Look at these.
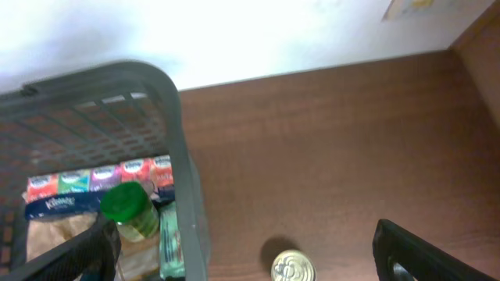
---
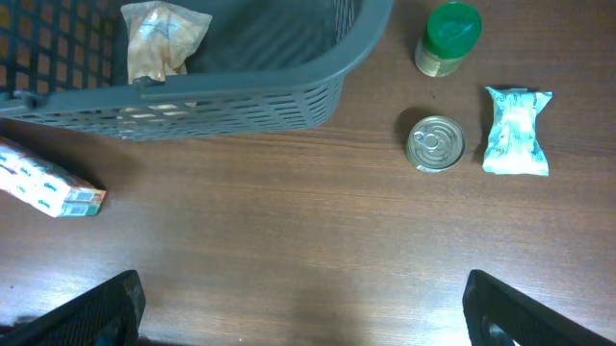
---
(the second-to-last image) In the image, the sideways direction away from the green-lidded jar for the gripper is right.
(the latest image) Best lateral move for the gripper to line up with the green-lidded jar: right.
